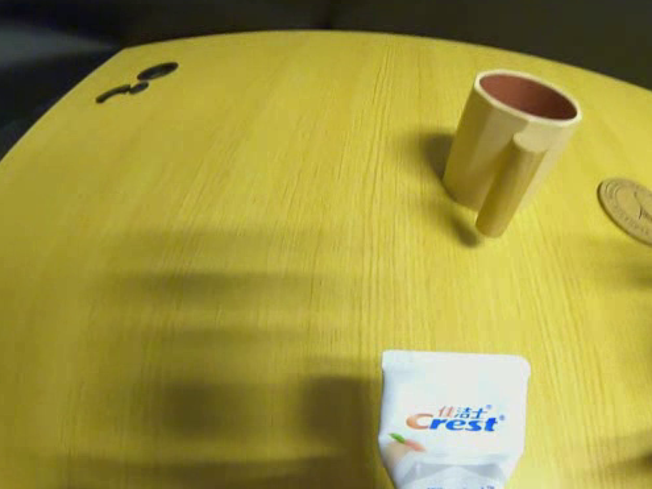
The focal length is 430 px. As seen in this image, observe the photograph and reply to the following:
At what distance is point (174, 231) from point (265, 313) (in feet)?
0.356

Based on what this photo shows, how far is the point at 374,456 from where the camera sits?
0.648ft

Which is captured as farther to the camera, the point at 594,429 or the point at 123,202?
the point at 123,202

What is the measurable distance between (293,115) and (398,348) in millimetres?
273

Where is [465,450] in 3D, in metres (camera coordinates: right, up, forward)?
(0.038, -0.067, 0.103)

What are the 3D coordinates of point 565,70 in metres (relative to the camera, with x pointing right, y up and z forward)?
(0.320, 0.314, 0.508)

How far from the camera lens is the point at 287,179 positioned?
1.098 feet

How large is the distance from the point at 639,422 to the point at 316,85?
1.504 ft

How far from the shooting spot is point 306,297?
265 millimetres

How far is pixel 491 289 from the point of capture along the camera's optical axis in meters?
0.265

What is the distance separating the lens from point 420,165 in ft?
1.131

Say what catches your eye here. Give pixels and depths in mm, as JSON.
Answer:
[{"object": "beige cup", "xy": [511, 139], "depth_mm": 224}, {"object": "wooden desktop", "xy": [207, 270], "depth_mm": 282}, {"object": "round cork coaster", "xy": [636, 211], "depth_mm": 316}, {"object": "white toothpaste tube", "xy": [453, 443], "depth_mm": 105}]

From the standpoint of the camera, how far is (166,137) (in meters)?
0.382

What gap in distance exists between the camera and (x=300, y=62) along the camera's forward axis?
47.2 cm

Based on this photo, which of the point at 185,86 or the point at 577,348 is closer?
the point at 577,348

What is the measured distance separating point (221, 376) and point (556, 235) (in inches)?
10.56

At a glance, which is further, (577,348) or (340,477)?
(577,348)

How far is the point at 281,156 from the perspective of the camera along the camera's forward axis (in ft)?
1.162
